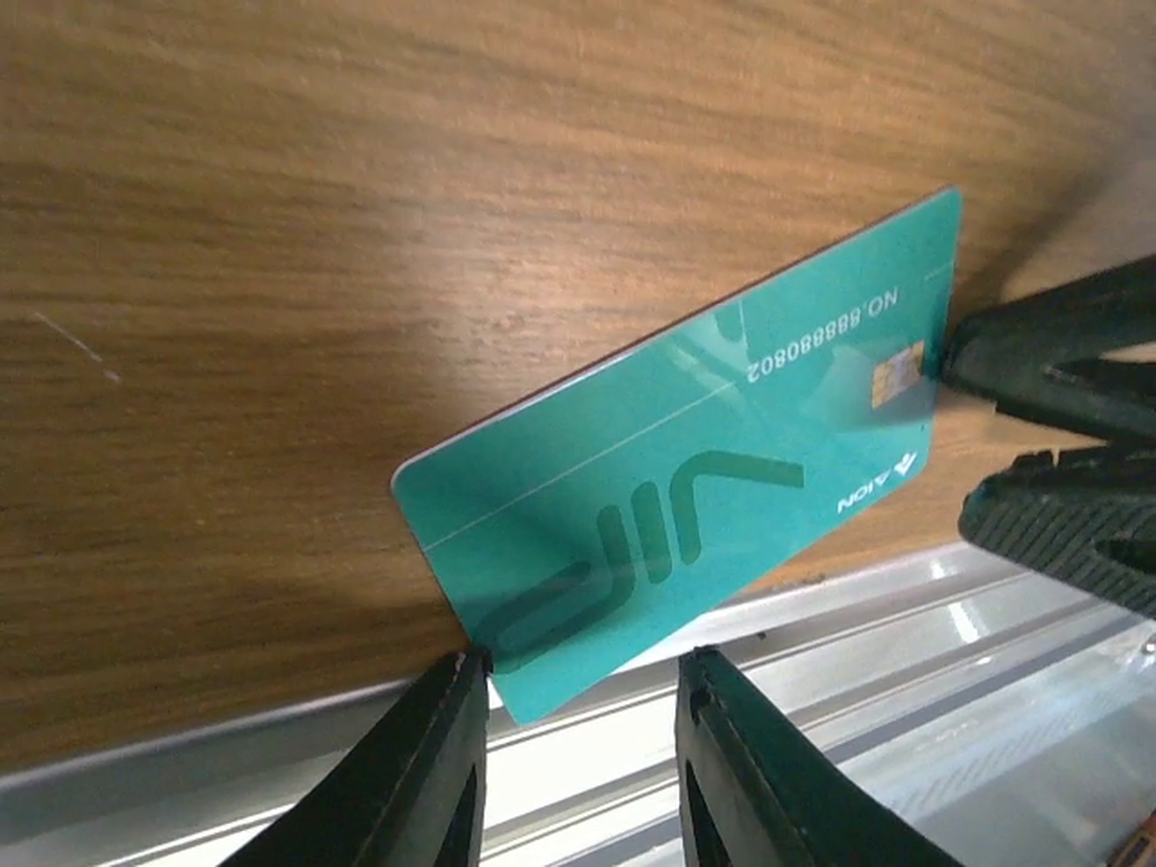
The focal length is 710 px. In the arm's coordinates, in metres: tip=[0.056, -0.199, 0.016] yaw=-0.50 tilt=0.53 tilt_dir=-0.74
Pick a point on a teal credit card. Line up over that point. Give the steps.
Teal credit card: at (604, 510)
Where the gripper would land: (549, 649)
Error right in the picture ≈ 0.009 m
Error up in the picture ≈ 0.022 m
Picture right, in the arm's axes = (cos(yaw), sin(yaw)) = (cos(-0.50), sin(-0.50)) = (0.878, -0.479)
Picture up, in the arm's axes = (-sin(yaw), cos(yaw)) = (0.479, 0.878)
Move = error right × picture right + error up × picture up = 0.009 × (0.878, -0.479) + 0.022 × (0.479, 0.878) = (0.018, 0.015) m
Target = tip + move = (0.056, -0.199) + (0.018, 0.015) = (0.074, -0.184) m
Distance to move = √(0.018² + 0.015²) = 0.023 m
Lined up before moving (within 0.02 m)? 0.023 ≥ 0.02, so no
